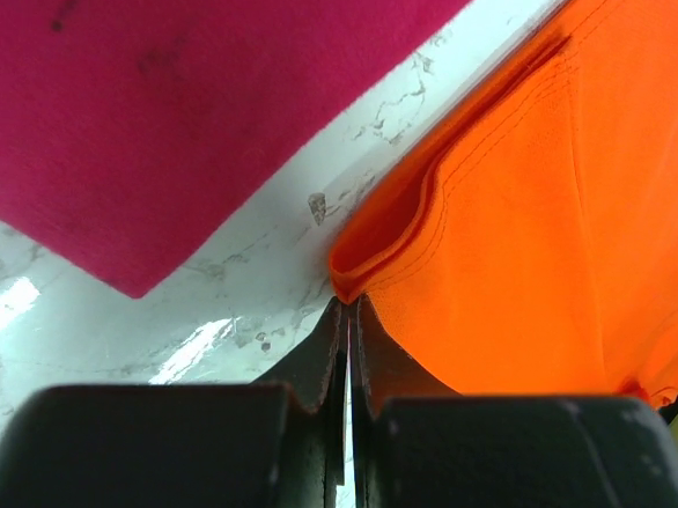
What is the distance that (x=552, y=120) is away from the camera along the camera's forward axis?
0.174m

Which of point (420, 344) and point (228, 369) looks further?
point (420, 344)

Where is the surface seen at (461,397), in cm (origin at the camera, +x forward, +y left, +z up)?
(3.3, -0.9, -1.1)

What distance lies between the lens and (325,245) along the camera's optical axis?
0.473ft

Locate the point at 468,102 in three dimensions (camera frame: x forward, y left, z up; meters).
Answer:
(0.149, -0.043, 0.050)

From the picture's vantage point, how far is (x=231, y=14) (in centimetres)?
8.0

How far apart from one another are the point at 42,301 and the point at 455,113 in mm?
128

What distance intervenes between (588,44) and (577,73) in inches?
0.43

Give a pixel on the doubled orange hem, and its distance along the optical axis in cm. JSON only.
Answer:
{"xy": [382, 250], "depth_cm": 15.0}

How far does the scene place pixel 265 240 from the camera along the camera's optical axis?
0.430 feet

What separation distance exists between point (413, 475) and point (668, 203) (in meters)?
0.323

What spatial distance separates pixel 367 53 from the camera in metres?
0.096

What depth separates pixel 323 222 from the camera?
13.9cm

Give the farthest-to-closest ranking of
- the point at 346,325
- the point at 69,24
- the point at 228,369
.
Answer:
1. the point at 228,369
2. the point at 346,325
3. the point at 69,24

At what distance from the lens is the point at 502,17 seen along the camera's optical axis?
14.2cm

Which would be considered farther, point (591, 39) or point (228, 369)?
point (591, 39)

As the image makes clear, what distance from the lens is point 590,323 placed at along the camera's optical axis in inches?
10.93

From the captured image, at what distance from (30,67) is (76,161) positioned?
16 mm
